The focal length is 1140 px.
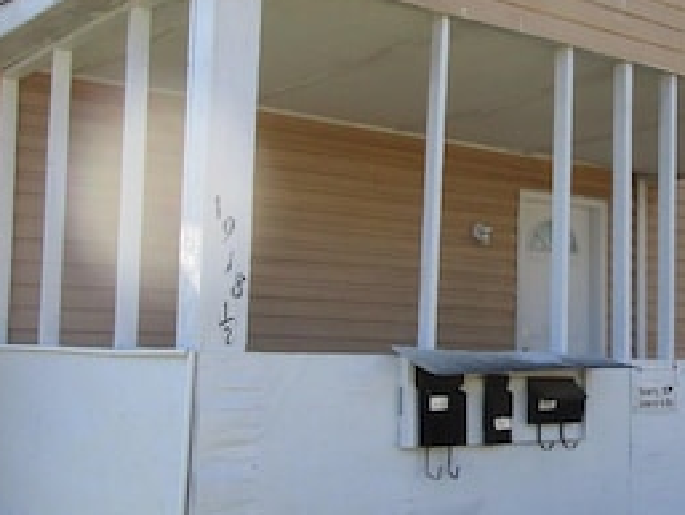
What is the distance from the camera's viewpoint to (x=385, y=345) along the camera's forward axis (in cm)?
844

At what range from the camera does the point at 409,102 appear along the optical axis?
24.9 ft

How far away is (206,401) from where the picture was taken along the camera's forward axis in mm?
4593

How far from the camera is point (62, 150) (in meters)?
6.52

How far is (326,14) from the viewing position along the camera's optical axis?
18.9 feet

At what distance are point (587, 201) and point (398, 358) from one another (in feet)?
15.9

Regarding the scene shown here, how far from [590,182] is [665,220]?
3256 mm

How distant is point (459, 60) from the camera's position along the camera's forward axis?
6491mm

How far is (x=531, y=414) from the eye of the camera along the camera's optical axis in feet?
17.8

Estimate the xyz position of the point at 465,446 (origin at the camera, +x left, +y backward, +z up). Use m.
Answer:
(-0.56, -5.25, -0.87)

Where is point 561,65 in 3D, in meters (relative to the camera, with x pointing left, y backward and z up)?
(-1.16, -5.97, 1.02)

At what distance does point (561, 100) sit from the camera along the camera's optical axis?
5.88 metres

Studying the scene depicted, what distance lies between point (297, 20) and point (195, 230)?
165cm

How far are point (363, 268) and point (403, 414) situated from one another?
3277 millimetres

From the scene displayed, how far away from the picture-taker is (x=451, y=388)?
16.9 ft

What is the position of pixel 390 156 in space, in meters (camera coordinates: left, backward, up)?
(-0.36, -8.37, 0.74)

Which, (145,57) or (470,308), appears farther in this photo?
(470,308)

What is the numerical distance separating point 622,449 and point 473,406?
3.65 feet

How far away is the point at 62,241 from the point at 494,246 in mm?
3599

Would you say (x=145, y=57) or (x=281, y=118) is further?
(x=281, y=118)
